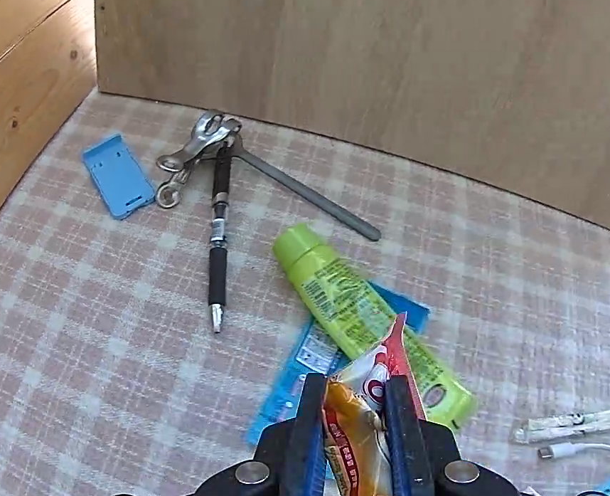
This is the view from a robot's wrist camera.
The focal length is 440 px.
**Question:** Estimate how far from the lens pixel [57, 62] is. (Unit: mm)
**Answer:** Around 308 mm

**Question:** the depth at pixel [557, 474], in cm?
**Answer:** Around 20.7 cm

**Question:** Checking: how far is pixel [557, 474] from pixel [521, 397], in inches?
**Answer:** Around 2.2 in

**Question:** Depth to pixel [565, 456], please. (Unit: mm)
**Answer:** Around 210 mm

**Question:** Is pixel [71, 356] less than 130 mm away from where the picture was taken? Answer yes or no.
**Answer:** No

